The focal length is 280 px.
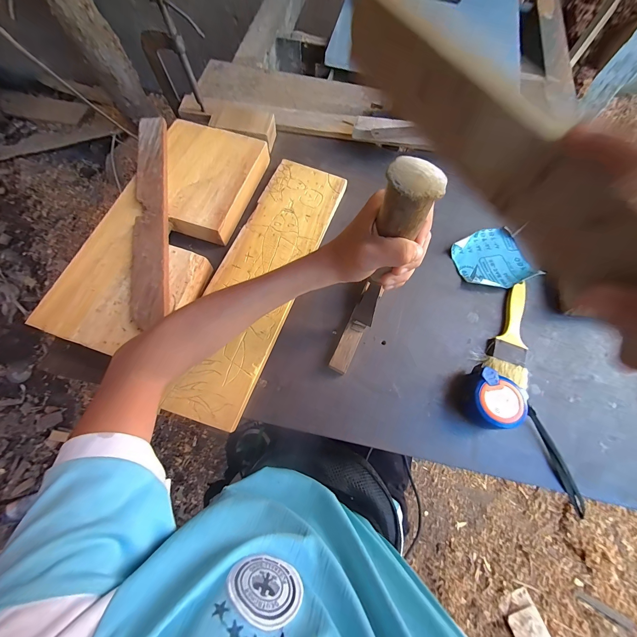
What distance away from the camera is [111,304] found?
0.357m

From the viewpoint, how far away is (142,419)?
0.821 ft

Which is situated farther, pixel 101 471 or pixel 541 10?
pixel 541 10

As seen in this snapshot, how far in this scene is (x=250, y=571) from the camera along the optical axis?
0.686 feet

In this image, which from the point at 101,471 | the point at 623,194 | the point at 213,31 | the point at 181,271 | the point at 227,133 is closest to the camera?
the point at 623,194

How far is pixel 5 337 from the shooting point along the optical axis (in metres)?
1.061

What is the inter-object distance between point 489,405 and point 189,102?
0.679 metres

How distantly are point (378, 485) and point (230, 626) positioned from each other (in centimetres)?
26.1

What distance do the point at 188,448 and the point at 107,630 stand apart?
3.140ft

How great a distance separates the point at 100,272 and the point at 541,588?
1394 mm

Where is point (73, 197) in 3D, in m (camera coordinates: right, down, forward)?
(-1.067, -0.525, 1.239)

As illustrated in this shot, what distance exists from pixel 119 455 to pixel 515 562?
1207 mm

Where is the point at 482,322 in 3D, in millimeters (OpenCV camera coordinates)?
(232, 6, 401)

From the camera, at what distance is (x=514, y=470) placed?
13.04 inches

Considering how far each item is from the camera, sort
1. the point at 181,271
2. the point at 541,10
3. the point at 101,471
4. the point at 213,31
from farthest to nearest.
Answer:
the point at 213,31
the point at 541,10
the point at 181,271
the point at 101,471

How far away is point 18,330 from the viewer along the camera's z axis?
106.4 centimetres

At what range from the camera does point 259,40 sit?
0.618m

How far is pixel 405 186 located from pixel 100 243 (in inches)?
15.59

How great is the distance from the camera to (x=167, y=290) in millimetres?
354

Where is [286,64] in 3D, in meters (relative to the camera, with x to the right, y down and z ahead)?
(-0.075, -0.590, 0.660)

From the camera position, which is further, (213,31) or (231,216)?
(213,31)

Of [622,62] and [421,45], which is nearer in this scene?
[421,45]

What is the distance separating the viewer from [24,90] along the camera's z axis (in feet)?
4.377
